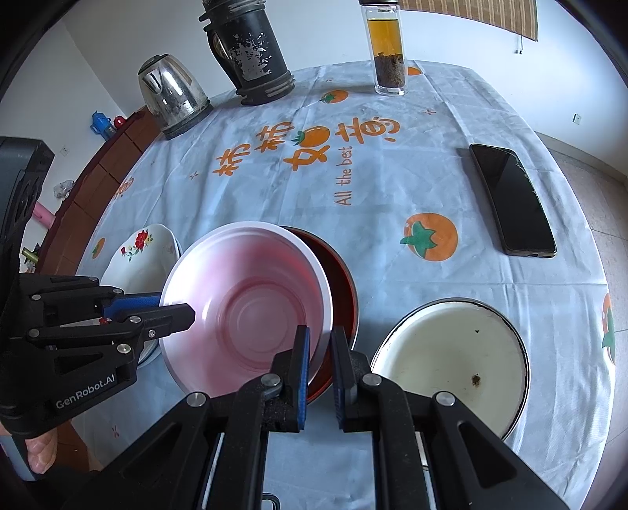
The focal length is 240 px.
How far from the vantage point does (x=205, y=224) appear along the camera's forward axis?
11.12 inches

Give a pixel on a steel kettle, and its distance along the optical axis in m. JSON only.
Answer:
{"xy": [172, 93], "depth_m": 0.406}

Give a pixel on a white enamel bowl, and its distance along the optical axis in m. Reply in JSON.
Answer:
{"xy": [451, 365], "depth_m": 0.153}

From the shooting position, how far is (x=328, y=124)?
12.67 inches

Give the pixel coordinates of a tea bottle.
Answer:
(387, 51)

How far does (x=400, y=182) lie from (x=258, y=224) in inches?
6.70

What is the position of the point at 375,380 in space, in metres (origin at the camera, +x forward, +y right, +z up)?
(0.078, 0.021, -0.040)

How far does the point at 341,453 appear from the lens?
0.470ft

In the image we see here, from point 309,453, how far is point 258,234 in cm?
17.0

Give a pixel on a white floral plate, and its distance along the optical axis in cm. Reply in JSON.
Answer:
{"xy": [141, 255], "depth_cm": 25.4}

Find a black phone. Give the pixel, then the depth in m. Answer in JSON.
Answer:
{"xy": [512, 200], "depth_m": 0.190}

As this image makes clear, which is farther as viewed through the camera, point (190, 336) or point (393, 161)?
point (393, 161)

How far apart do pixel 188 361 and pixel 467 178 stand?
0.320 metres

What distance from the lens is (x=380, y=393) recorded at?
70mm

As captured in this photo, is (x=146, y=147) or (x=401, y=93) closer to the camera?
(x=401, y=93)

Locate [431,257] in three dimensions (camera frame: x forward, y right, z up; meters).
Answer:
(0.195, 0.102, 0.011)

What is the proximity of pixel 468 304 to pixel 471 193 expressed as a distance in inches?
6.06

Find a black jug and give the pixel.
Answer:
(251, 51)

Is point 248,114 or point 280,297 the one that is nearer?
point 280,297

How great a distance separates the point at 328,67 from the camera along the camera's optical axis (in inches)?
18.77

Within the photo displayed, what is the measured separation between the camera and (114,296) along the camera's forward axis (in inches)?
4.55

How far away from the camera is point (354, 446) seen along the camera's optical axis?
0.144 meters

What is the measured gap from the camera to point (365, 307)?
191 millimetres
